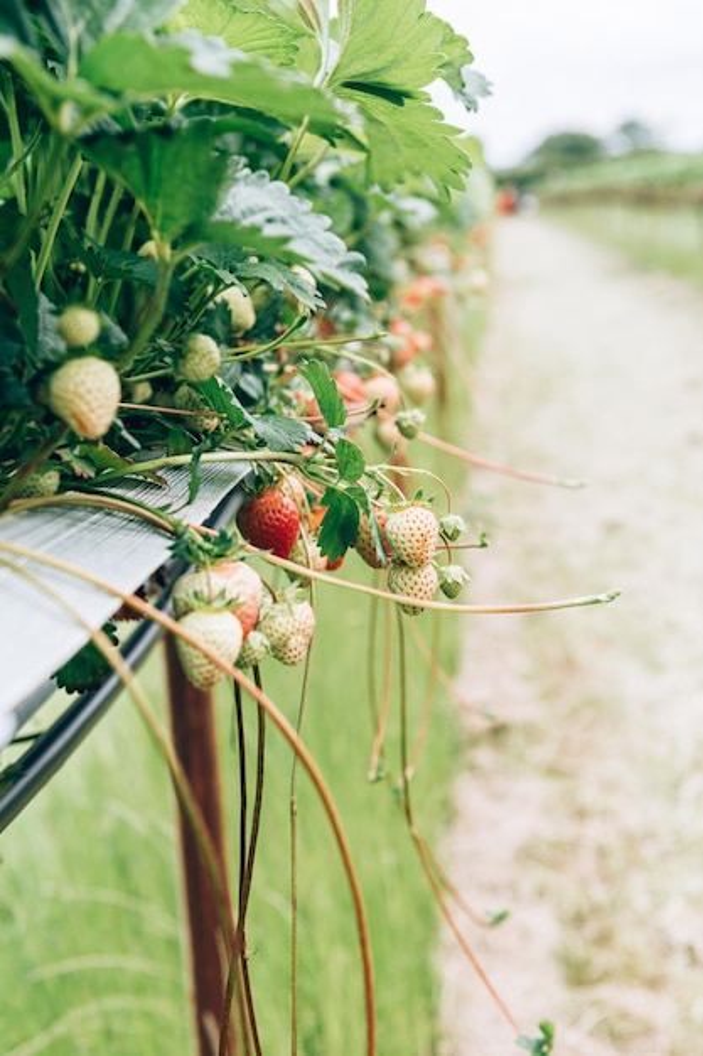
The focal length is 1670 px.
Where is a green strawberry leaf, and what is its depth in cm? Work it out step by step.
Location: (206, 78)
Opposite edges: (88, 54), (334, 105)
Apparent size = sqrt((334 - 88)**2 + (105 - 54)**2) = 251 px
Physical size ~ 7.9 cm
Depth = focal length * physical size / apparent size = 1670 * 7.9 / 251 = 52.6 cm
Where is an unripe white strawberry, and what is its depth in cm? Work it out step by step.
Location: (221, 591)
Opposite edges: (174, 587), (260, 594)
Apparent size = sqrt((260 - 174)**2 + (594 - 587)**2) = 86 px
Physical size ~ 3.3 cm
Depth = focal length * physical size / apparent size = 1670 * 3.3 / 86 = 64.1 cm
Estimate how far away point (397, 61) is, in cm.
73.1
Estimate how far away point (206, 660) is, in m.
0.616
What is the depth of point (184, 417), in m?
0.749
